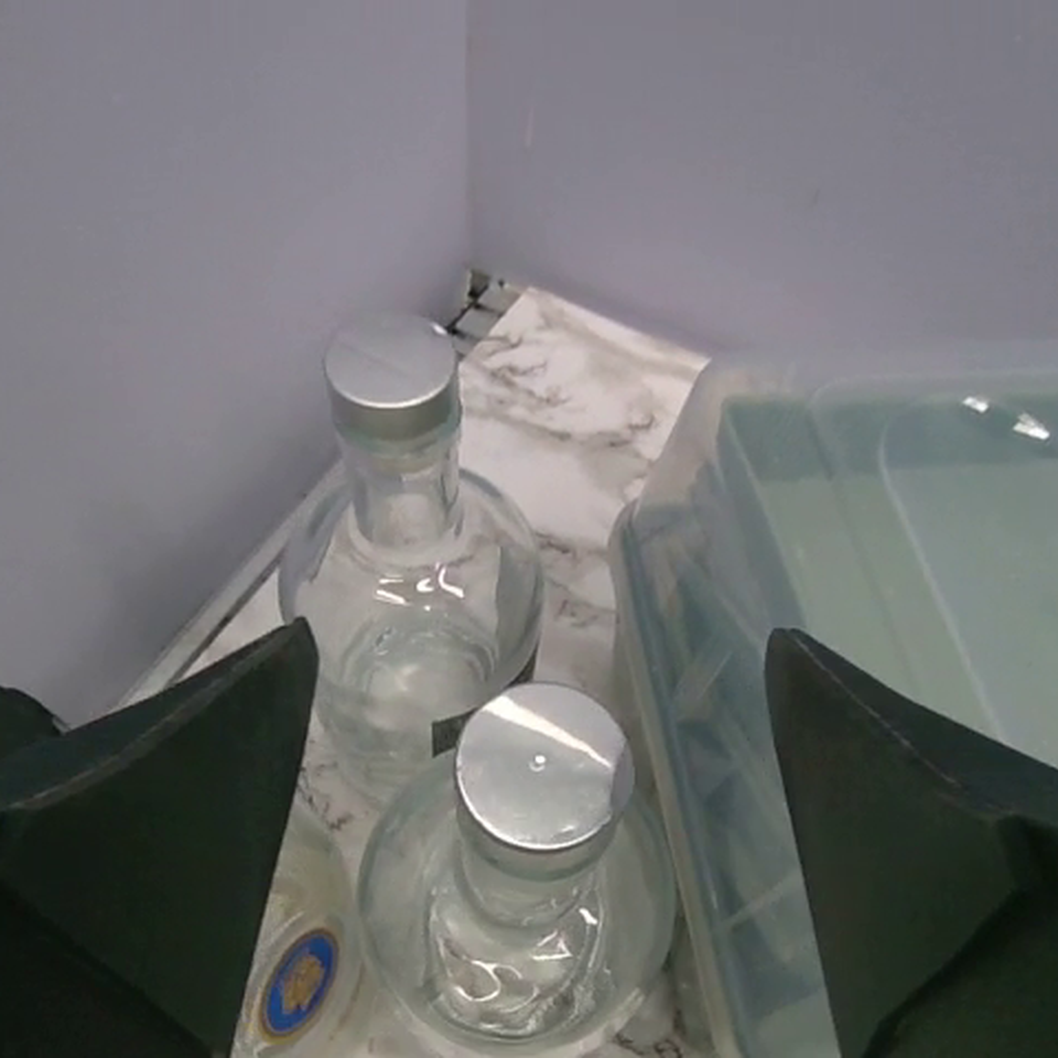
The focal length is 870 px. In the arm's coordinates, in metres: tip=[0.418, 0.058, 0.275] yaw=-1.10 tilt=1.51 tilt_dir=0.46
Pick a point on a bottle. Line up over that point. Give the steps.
Bottle: pixel (514, 891)
Spot straight below the gripper: (530, 698)
Offset right in the image ≈ 0.000 m
Offset up in the image ≈ -0.029 m
Image right, in the arm's axes = (cos(yaw), sin(yaw)) = (cos(-1.10), sin(-1.10)) = (0.454, -0.891)
Image up, in the arm's axes = (-sin(yaw), cos(yaw)) = (0.891, 0.454)
Move = offset right × image right + offset up × image up = 0.000 × (0.454, -0.891) + (-0.029) × (0.891, 0.454) = (-0.026, -0.013) m
Goal = tip + move = (0.418, 0.058) + (-0.026, -0.013) = (0.392, 0.045) m
Distance to move = √((-0.026)² + (-0.013)²) = 0.029 m
Lined up before moving (within 0.02 m)? 0.029 ≥ 0.02, so no
